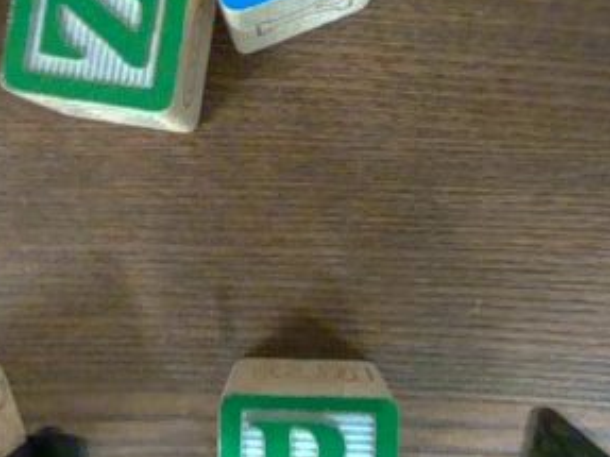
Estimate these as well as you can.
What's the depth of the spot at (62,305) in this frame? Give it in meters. 0.146 meters
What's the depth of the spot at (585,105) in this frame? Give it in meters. 0.147 meters
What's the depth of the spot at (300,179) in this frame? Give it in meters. 0.147 meters
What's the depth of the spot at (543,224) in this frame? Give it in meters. 0.147 meters
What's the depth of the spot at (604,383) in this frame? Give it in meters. 0.148 meters
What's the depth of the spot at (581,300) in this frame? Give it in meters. 0.148 meters
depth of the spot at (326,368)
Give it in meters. 0.136 meters
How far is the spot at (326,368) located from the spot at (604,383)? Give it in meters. 0.060 meters
